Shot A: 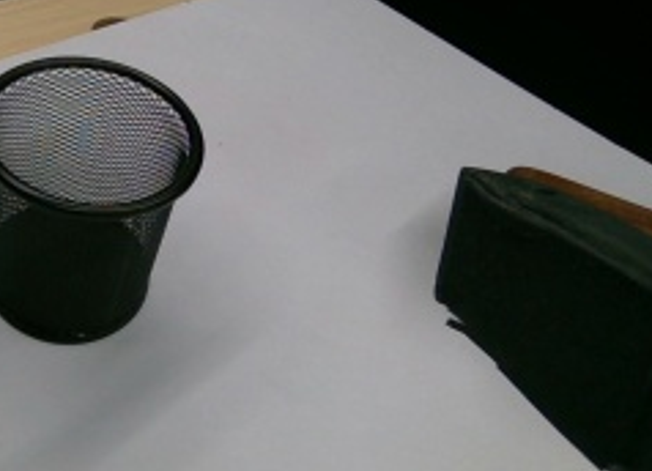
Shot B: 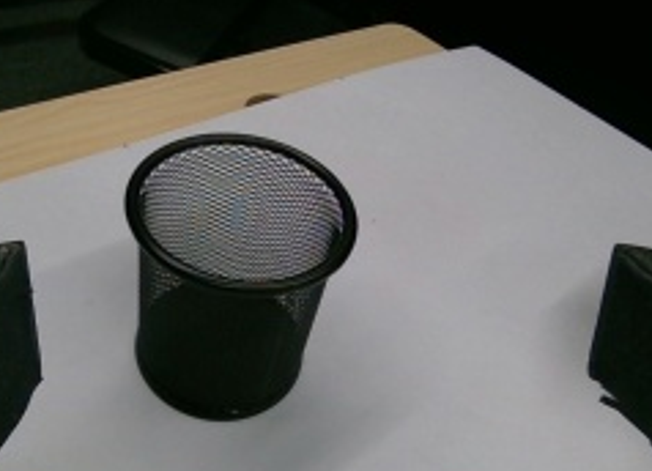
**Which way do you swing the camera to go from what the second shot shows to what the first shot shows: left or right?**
right

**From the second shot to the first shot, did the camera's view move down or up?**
down

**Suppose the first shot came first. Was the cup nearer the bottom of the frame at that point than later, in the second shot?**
no

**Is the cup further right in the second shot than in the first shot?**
yes

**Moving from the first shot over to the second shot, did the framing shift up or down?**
up

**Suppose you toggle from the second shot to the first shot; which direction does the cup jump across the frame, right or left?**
left

